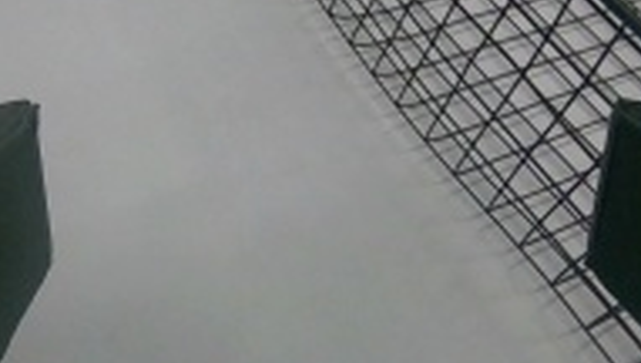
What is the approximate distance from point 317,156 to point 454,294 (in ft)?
0.175

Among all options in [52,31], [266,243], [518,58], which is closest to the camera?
[266,243]

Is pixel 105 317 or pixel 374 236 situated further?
pixel 374 236

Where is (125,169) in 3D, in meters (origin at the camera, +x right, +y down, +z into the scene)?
(-0.052, -0.003, 0.192)

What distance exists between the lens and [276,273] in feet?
0.600

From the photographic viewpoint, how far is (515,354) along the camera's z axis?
0.600ft

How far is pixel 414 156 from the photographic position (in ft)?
0.703

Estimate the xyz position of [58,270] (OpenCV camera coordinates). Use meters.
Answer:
(-0.063, 0.021, 0.172)

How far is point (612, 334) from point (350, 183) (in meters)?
0.078

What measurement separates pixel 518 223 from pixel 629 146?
11.3 cm

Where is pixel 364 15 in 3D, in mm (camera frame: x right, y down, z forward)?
(14, -55, 242)

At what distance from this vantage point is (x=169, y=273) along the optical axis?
0.177 meters

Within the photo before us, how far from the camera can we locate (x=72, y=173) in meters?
0.188

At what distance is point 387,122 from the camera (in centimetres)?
22.0

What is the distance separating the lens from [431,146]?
8.32 inches

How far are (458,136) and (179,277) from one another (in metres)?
0.096

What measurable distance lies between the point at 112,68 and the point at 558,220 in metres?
0.136

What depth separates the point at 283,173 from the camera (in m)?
0.201

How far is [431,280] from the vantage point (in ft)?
0.625

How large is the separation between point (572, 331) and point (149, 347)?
0.106 metres

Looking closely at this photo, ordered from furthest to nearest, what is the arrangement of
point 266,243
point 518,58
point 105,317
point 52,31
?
1. point 518,58
2. point 52,31
3. point 266,243
4. point 105,317

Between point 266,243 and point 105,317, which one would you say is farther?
point 266,243

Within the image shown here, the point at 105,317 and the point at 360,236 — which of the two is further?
the point at 360,236
